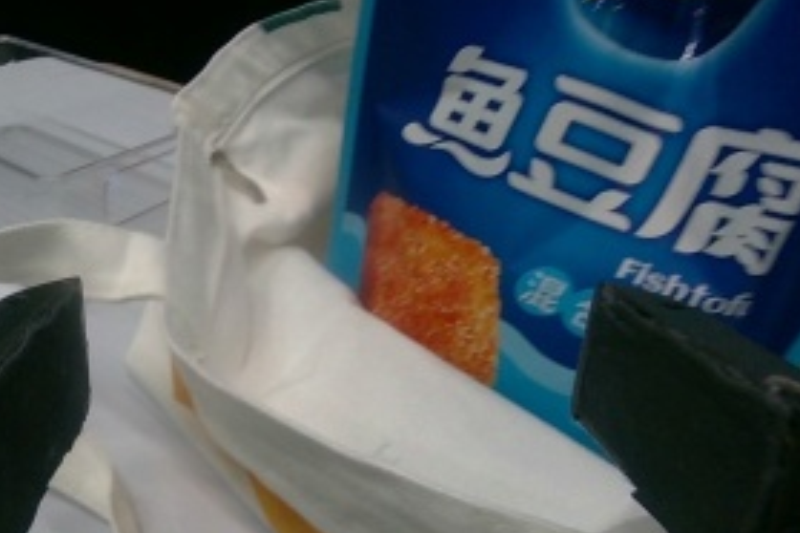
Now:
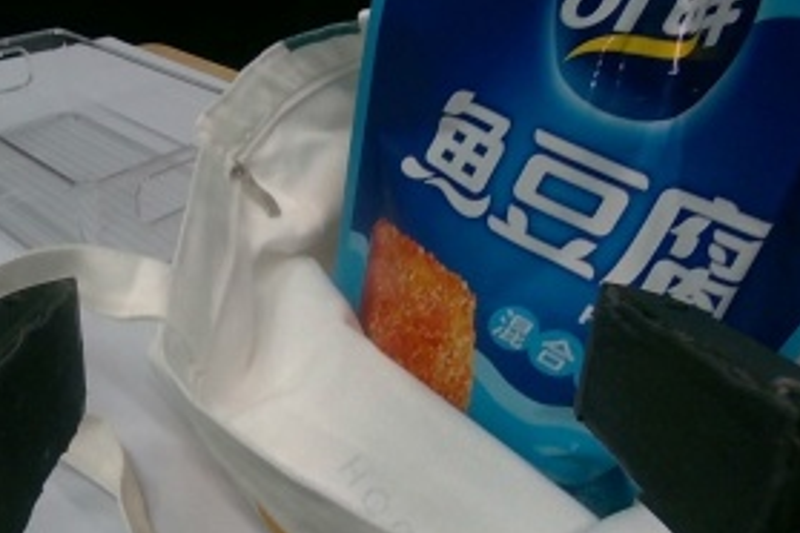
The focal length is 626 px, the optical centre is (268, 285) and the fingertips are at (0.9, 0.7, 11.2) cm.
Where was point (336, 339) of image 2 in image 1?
[344, 322]
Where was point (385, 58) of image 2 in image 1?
[383, 22]
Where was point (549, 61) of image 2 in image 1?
[566, 3]
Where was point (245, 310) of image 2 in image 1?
[240, 299]
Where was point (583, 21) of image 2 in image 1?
out of view
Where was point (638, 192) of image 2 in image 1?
[670, 136]
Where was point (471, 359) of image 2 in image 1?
[496, 331]
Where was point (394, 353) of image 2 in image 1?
[407, 334]
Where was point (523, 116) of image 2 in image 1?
[541, 64]
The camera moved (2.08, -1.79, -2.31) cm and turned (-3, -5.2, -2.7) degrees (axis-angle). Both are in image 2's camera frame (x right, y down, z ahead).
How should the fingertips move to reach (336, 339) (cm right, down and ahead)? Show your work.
In image 1: (344, 322)
Lens distortion: small
Without the rotation = (344, 322) rotated by (3, 5.2, 2.7) degrees = (401, 294)
Shift in x = 401 − 336 = 65 px
Pixels from centre = 401 − 268 = 133 px
Depth = (focal length × move right − pixels from centre × move ahead) ÷ shift = (626 × 2.08 − 133 × (-2.31)) ÷ 65 = (1302.08 − (-307.23)) ÷ 65 = 1609.31 ÷ 65 = 24.8 cm
Right of the camera = (x − centre x) × depth ÷ focal length = (336 − 268) × 24.8 ÷ 626 = 2.7 cm
Down from the camera = (y − centre y) × depth ÷ focal length = (339 − 285) × 24.8 ÷ 626 = 2.1 cm
Offset = (right, down, depth) − fingertips = (2.7, 2.1, 24.8) − (0.9, 0.7, 11.2) = (1.8, 1.4, 13.6) cm
Would the fingertips close on that exact spot? no
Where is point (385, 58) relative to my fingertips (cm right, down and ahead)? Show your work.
In image 1: (383, 22)
Lens distortion: small
Without the rotation = (383, 22) rotated by (3, 5.2, 2.7) degrees = (460, -17)
Shift in x = 460 − 385 = 75 px
Pixels from centre = 460 − 268 = 192 px
Depth = (focal length × move right − pixels from centre × move ahead) ÷ shift = (626 × 2.08 − 192 × (-2.31)) ÷ 75 = (1302.08 − (-443.52)) ÷ 75 = 1745.6 ÷ 75 = 23.3 cm
Right of the camera = (x − centre x) × depth ÷ focal length = (385 − 268) × 23.3 ÷ 626 = 4.4 cm
Down from the camera = (y − centre y) × depth ÷ focal length = (58 − 285) × 23.3 ÷ 626 = -8.4 cm
Offset = (right, down, depth) − fingertips = (4.4, -8.4, 23.3) − (0.9, 0.7, 11.2) = (3.5, -9.1, 12.1) cm
Would the fingertips close on that exact spot? no
